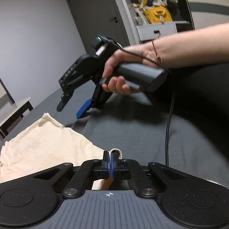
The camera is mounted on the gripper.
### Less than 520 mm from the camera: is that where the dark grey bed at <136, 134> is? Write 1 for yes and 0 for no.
1

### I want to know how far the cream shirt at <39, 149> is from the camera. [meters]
0.262 m

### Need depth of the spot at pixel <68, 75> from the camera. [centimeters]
24.9 cm

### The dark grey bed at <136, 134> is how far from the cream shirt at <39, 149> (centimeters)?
22.1 cm

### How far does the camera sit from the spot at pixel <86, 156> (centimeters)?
22.2 cm

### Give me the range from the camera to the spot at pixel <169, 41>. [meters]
0.202 m

